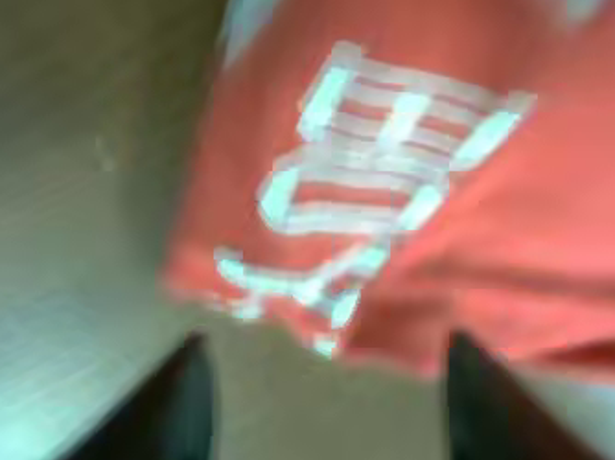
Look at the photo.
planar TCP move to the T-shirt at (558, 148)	right by 52 millimeters; up by 13 millimeters
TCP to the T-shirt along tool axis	51 millimeters
